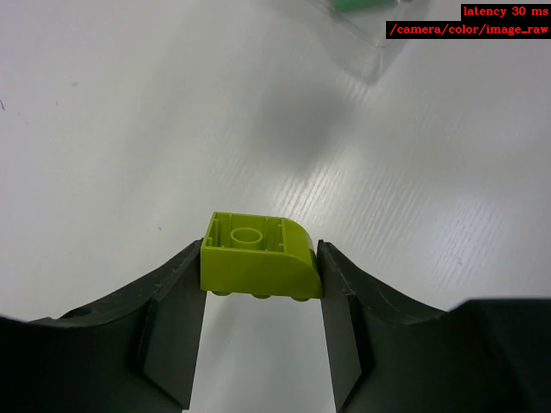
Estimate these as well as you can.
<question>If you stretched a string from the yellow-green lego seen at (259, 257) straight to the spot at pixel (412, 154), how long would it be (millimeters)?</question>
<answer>205</answer>
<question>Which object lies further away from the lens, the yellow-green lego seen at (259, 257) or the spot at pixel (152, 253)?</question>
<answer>spot at pixel (152, 253)</answer>
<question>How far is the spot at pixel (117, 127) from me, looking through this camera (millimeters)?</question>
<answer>296</answer>
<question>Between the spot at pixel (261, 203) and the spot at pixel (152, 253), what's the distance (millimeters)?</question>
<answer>102</answer>
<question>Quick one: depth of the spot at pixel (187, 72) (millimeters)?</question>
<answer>298</answer>
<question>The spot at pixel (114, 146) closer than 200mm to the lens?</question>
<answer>no</answer>
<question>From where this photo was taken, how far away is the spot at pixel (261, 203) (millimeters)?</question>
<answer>282</answer>
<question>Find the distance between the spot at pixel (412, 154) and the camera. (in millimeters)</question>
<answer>279</answer>
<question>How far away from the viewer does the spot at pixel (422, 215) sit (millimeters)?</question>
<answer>273</answer>
